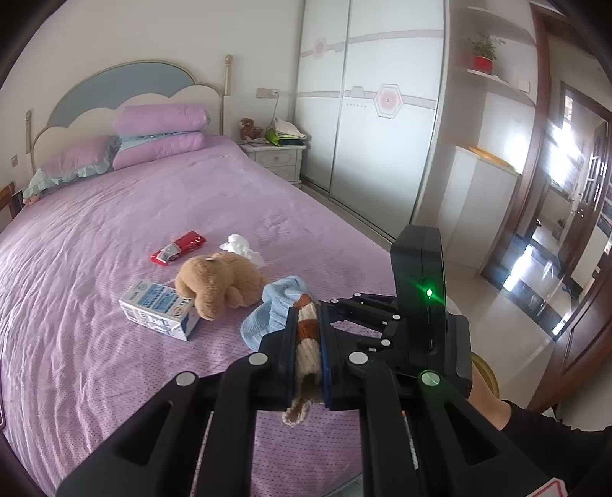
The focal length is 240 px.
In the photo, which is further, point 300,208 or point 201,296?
point 300,208

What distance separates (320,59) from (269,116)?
665 millimetres

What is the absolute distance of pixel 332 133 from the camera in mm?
1459

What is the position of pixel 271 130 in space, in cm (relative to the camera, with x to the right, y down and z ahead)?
(-29.1, -101.7, 169.7)

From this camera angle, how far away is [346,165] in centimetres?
143.3

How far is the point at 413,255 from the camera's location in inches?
4.59

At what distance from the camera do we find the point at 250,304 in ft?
0.95

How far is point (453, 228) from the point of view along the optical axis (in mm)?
1115

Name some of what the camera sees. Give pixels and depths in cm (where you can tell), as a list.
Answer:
- bed (95, 237)
- teddy bear (220, 283): 24.2 cm
- knitted sock (275, 306)

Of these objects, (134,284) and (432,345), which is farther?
(134,284)

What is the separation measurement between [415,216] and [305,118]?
124.2 centimetres

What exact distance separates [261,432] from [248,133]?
6.326 feet

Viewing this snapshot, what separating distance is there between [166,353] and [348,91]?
1.56m

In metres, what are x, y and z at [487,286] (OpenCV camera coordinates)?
(1.177, 0.198, 1.205)

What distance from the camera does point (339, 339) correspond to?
0.09 meters

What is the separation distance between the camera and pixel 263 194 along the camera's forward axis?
644mm

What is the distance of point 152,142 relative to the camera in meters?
1.02

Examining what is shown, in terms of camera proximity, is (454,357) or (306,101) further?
(306,101)
